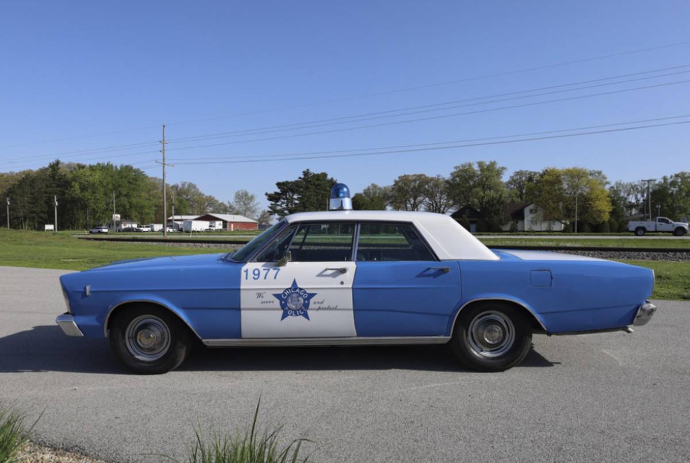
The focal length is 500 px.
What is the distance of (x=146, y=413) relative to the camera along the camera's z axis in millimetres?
3633

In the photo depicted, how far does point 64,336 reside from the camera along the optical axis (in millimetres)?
6125

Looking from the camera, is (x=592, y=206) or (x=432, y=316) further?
(x=592, y=206)

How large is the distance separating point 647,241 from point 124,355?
34.8 metres

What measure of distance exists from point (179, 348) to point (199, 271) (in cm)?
72

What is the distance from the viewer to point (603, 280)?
4.49m

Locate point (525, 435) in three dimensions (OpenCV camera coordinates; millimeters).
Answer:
(1150, 1302, 3213)

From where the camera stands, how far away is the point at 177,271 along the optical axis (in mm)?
4547

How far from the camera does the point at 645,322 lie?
4516 millimetres

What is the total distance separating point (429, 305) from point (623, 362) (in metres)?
2.11

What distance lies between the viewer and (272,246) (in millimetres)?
4617

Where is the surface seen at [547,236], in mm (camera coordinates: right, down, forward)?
(16881, 432, 42062)

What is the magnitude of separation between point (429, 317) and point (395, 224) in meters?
0.92

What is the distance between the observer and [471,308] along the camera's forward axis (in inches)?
178

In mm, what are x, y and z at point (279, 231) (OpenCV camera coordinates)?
(-609, 0, 4660)

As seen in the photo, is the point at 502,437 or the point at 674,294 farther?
the point at 674,294

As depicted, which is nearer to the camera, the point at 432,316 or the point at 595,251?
the point at 432,316

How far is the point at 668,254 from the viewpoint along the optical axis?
19.6m

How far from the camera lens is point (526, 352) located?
4559mm

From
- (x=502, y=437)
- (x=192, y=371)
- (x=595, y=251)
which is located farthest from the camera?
(x=595, y=251)

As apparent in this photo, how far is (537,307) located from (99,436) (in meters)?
3.58

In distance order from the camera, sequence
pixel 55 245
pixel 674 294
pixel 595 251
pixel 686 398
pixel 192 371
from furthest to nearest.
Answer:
pixel 55 245 > pixel 595 251 > pixel 674 294 > pixel 192 371 > pixel 686 398

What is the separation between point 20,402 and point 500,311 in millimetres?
3971
